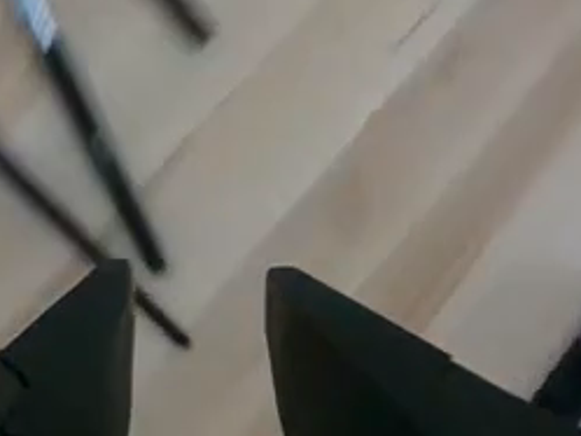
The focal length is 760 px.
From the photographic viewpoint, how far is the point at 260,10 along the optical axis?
0.846ft

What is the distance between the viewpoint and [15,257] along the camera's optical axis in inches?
8.82

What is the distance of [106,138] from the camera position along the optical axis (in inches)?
9.23

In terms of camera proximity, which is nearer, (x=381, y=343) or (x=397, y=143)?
(x=381, y=343)

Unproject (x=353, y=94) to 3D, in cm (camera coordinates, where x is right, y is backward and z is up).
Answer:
(2.2, -28.2, 4.5)

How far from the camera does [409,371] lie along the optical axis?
0.253 ft

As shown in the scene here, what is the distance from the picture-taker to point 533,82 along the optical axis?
1.067 ft

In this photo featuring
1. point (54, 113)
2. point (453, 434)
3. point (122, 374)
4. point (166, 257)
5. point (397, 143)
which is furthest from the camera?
point (397, 143)

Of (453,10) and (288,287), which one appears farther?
(453,10)

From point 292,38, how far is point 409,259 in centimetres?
9.7

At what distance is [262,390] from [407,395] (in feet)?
0.687

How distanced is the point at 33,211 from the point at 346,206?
4.53 inches

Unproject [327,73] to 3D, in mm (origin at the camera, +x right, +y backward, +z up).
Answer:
(12, -275, 52)

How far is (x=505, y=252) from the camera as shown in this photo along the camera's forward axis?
1.073 feet

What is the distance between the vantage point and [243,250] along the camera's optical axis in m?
0.265

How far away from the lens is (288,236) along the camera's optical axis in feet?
0.900

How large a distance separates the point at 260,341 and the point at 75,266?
7.3 centimetres

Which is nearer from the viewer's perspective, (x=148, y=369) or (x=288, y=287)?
(x=288, y=287)

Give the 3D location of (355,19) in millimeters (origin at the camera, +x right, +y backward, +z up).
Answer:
(23, -279, 72)

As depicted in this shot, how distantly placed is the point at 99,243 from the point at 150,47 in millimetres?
66

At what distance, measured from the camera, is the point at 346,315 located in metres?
0.090

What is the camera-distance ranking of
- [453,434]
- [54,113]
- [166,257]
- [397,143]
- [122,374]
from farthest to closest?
[397,143]
[166,257]
[54,113]
[122,374]
[453,434]
